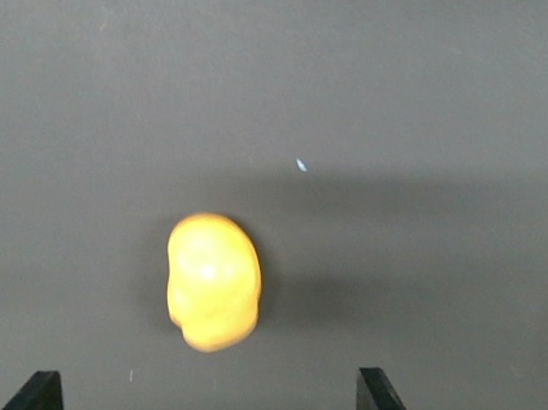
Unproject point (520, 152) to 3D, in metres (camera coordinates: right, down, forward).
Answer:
(0.174, -0.037, 0.368)

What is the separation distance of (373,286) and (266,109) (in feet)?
0.51

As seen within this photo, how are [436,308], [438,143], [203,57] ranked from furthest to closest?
[436,308] → [438,143] → [203,57]

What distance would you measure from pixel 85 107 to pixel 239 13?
0.404 ft

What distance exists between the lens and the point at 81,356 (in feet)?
1.27

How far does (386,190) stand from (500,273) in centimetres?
11.2

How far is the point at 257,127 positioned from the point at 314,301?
5.48 inches

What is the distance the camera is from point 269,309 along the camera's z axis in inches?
15.24

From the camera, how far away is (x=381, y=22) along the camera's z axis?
341mm

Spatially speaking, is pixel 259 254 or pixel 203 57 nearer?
pixel 203 57

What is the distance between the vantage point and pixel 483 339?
1.321 ft

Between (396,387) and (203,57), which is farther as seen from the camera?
(396,387)

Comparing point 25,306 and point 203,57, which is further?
point 25,306

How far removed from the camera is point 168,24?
0.33 metres

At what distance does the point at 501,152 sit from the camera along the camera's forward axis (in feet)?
1.20

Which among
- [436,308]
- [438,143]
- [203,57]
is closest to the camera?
[203,57]

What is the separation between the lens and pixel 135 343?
388 millimetres

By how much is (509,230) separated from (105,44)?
318 millimetres

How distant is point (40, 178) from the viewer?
1.154 ft

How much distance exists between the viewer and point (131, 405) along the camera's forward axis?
400 millimetres

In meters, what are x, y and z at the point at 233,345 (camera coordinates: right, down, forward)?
(-0.032, 0.111, 0.392)

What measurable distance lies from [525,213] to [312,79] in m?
0.19

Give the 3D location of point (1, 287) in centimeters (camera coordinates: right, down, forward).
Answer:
(-20.8, 6.3, 37.0)
